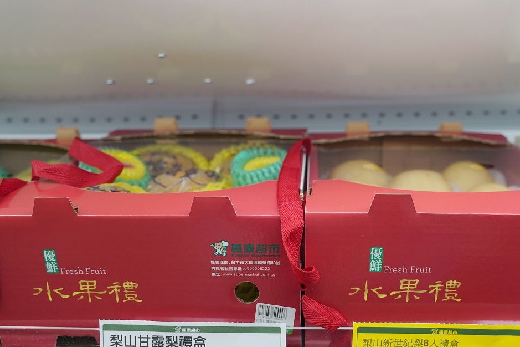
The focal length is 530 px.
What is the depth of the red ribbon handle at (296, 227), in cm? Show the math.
Edges: (292, 145), (330, 331)
Actual span ≈ 21.9 cm
Span in the image = √((330 - 292)² + (331 - 145)²) = 190 px
Depth = focal length × actual span / span in the image = 530 × 21.9 / 190 = 61.1 cm
